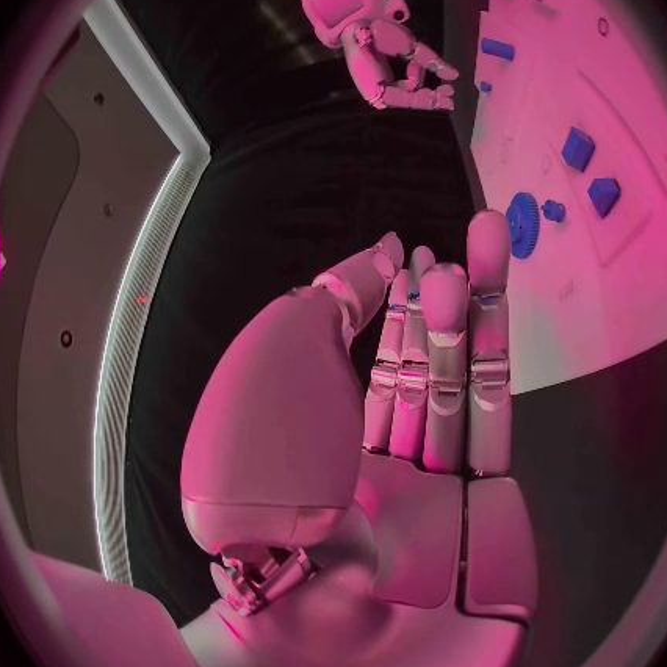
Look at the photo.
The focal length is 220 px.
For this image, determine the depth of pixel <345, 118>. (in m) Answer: approx. 0.85 meters
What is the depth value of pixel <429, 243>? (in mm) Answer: approx. 574 millimeters
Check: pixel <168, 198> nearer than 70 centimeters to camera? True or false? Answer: false
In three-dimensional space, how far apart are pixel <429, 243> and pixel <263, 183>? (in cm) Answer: approx. 82 centimeters
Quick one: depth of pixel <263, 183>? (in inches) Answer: approx. 37 inches
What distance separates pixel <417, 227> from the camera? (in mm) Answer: approx. 595 millimeters
